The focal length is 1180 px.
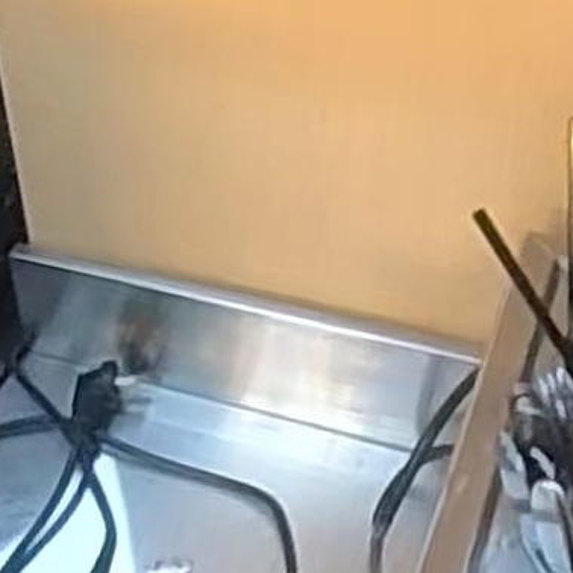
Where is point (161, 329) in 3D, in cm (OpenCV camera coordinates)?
(-9.7, 3.3, 91.1)

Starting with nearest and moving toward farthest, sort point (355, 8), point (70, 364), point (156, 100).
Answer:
point (355, 8) → point (156, 100) → point (70, 364)

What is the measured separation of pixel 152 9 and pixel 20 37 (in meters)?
0.100

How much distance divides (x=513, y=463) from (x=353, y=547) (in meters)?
0.298

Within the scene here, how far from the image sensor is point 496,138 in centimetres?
68.6

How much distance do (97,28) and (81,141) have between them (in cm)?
9.9

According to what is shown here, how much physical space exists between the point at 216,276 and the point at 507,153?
0.806 ft

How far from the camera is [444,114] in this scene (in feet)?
2.258

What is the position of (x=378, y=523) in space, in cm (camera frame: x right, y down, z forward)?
(5.9, 15.4, 77.3)

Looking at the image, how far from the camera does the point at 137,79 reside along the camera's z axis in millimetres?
760

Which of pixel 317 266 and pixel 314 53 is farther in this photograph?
pixel 317 266

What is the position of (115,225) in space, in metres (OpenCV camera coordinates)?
(-0.124, -0.045, 0.850)

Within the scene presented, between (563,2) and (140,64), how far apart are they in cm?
26.8

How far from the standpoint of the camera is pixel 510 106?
0.675 meters

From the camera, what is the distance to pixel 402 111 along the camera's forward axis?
698 millimetres

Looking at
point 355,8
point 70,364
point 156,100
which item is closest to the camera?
point 355,8

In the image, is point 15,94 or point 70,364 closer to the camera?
point 15,94

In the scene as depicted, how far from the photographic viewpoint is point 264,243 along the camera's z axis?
0.801 metres

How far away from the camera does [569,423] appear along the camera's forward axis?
51.0 centimetres

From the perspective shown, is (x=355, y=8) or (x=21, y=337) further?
(x=21, y=337)

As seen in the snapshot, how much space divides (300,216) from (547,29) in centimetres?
20.5

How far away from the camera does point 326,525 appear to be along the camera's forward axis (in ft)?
2.600

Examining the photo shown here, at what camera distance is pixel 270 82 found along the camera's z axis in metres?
0.723
